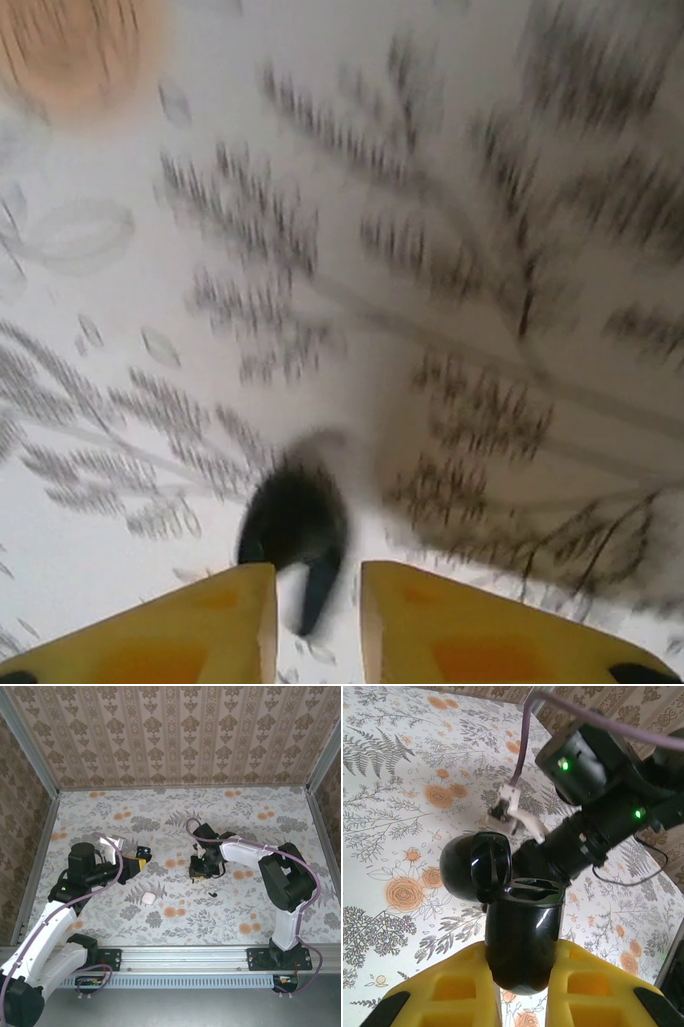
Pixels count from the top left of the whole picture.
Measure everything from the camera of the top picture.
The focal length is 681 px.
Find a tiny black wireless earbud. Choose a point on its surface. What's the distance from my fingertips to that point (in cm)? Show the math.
Where the fingertips would meet: at (319, 593), depth ~ 9.3 cm
Tiny black wireless earbud: at (295, 518), depth ~ 10.6 cm
Ahead = object depth - fingertip depth = 10.6 - 9.3 = 1.3 cm
Right of the fingertips ~ -0.3 cm
Down from the fingertips ~ -0.7 cm
Total distance = sqrt(ahead**2 + right**2 + down**2) = sqrt(1.3**2 + (-0.3)**2 + (-0.7)**2) = 1.5 cm
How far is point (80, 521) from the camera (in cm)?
12.9
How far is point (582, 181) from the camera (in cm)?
7.4
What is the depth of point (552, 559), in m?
0.09
